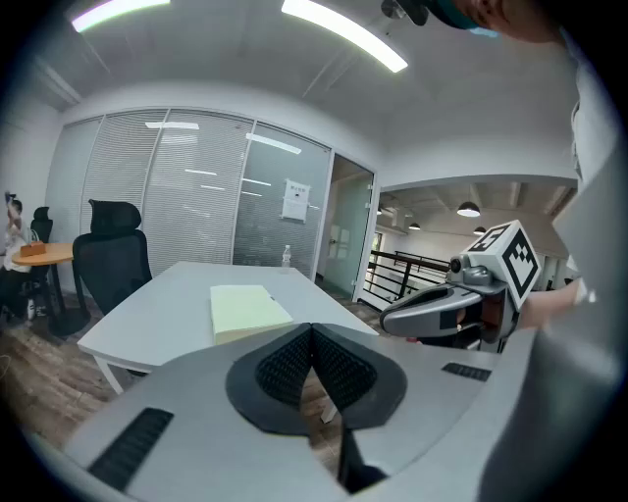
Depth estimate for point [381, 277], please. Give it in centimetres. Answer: 257.8 centimetres.
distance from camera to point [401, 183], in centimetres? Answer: 206.3 centimetres.
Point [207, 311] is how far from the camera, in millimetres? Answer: 462 millimetres.
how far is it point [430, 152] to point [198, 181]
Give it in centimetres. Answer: 307.7 centimetres.
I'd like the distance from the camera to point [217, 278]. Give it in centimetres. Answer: 78.8 centimetres.
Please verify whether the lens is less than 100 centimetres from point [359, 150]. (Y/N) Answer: N.
